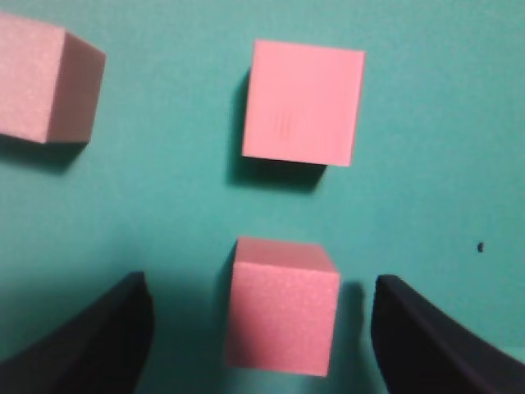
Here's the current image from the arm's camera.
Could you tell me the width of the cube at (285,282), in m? about 0.030 metres
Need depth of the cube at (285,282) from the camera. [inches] about 4.4 inches
